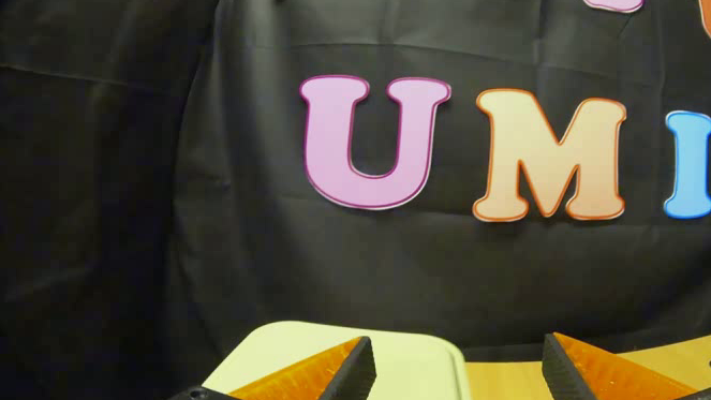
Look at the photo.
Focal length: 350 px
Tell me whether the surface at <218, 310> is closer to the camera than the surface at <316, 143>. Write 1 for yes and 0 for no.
0

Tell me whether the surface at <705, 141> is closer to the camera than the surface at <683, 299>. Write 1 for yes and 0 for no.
1

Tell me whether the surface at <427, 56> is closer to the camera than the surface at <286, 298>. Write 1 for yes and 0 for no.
1

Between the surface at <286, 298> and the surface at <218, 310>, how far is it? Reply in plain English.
Just about 22.6 centimetres.

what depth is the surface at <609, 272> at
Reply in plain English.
55.4 centimetres or so.

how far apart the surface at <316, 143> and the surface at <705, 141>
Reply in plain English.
Around 84.6 centimetres, point to point.

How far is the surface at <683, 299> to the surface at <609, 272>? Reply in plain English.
I get 29.5 centimetres.

